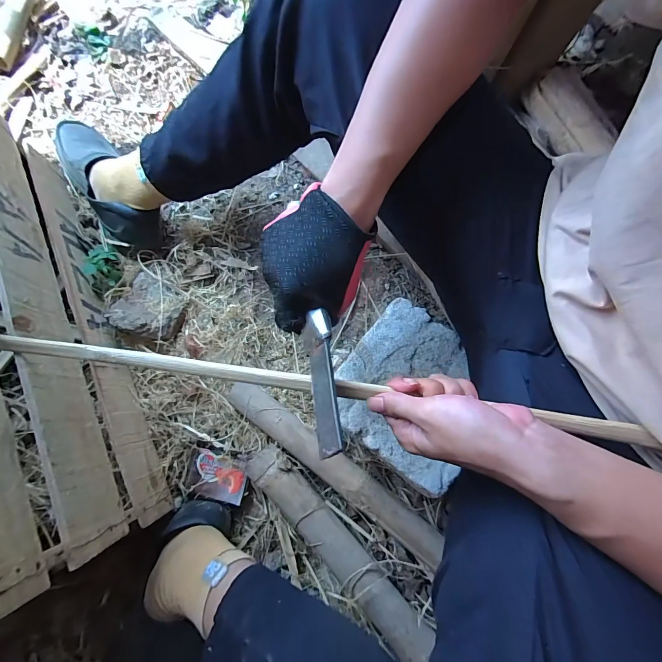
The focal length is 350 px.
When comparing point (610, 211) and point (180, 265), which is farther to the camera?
point (180, 265)

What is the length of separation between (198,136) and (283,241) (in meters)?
0.252

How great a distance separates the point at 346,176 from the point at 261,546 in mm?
511

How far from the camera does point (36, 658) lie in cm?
47.5

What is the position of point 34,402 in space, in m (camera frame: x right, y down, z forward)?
(-0.288, 0.070, 0.340)

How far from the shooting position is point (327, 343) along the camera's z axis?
295 mm

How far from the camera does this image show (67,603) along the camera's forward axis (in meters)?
0.474

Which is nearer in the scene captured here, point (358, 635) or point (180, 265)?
point (358, 635)

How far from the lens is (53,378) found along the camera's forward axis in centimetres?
37.8

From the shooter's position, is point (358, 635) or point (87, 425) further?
point (87, 425)

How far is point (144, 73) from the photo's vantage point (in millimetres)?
702

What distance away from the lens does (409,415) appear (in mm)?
275

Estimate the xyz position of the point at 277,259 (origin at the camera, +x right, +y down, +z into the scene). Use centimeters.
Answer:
(-4.7, -6.3, 30.7)

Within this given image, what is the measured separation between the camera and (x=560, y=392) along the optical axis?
30.8 cm

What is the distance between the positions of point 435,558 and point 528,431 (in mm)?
325

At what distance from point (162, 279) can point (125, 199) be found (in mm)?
127

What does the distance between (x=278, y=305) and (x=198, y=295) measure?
31.1cm

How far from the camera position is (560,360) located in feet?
1.033

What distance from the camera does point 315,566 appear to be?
0.513 m

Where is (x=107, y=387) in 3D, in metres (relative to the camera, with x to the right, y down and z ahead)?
(-0.304, 0.077, 0.475)

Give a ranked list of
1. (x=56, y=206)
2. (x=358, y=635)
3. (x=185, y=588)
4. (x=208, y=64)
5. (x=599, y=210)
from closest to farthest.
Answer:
(x=599, y=210) < (x=358, y=635) < (x=185, y=588) < (x=56, y=206) < (x=208, y=64)

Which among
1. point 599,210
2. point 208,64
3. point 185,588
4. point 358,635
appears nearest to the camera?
point 599,210

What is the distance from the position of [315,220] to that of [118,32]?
0.780 m
